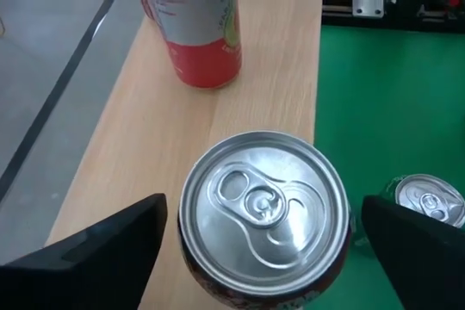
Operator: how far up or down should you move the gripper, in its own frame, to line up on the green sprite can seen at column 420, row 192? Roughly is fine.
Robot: The up/down offset of the green sprite can seen at column 420, row 192 from the tool axis, in the gripper's frame, is 5 cm down.
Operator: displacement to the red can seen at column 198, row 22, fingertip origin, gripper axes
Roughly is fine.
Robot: 4 cm left, 8 cm up and 11 cm forward in the gripper frame.
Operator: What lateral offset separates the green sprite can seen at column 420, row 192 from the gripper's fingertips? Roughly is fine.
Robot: For the green sprite can seen at column 420, row 192: 14 cm right.
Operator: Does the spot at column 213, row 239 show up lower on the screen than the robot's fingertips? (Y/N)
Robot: Y.
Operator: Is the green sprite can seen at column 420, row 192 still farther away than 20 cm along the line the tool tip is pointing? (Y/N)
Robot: N.
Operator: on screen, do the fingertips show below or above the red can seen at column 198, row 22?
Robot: In the photo, the fingertips are below the red can seen at column 198, row 22.
